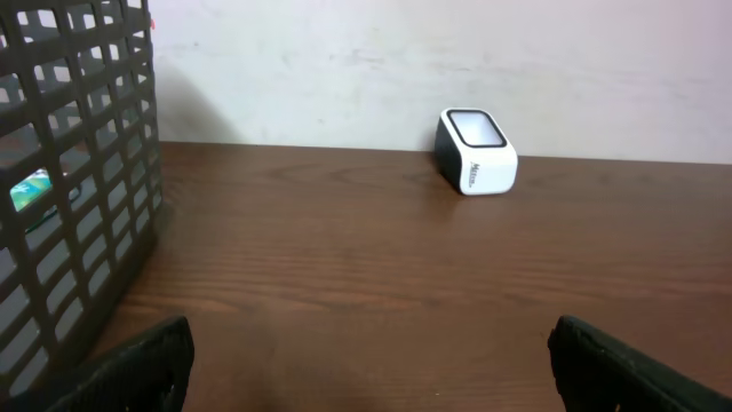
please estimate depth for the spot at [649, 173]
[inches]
25.3 inches.
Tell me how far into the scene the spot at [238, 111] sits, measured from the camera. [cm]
57.2 centimeters.
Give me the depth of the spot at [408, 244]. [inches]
16.0 inches.
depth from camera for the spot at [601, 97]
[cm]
64.5 centimeters.
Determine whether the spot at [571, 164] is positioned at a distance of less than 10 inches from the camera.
No.
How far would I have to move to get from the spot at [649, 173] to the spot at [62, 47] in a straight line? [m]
0.793 meters.
